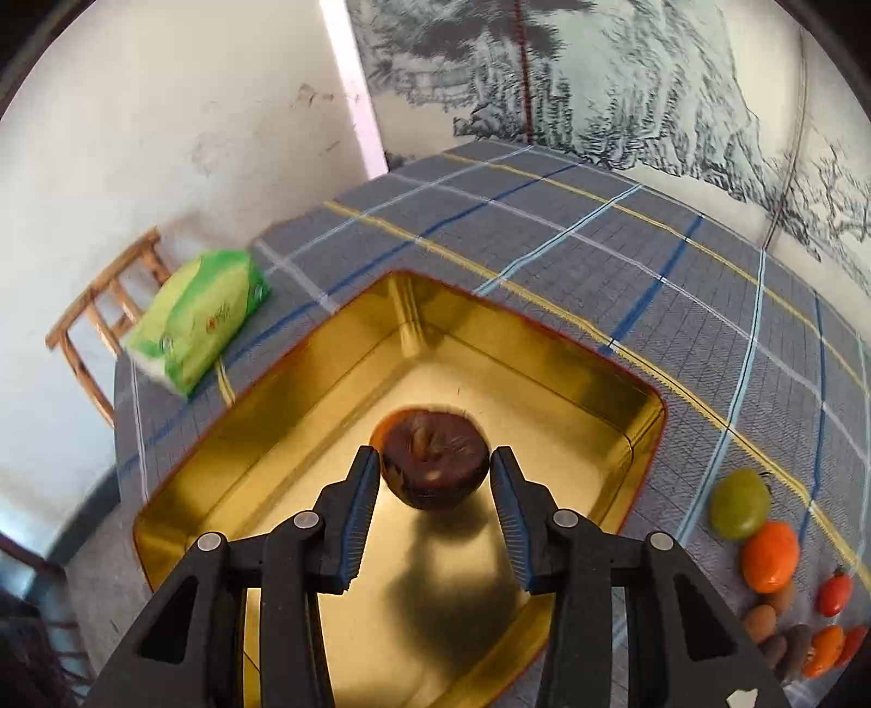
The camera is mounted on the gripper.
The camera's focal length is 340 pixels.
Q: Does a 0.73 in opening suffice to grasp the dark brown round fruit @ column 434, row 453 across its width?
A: No.
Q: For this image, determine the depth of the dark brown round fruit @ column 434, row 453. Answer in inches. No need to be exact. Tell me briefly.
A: The dark brown round fruit @ column 434, row 453 lies at roughly 4 in from the camera.
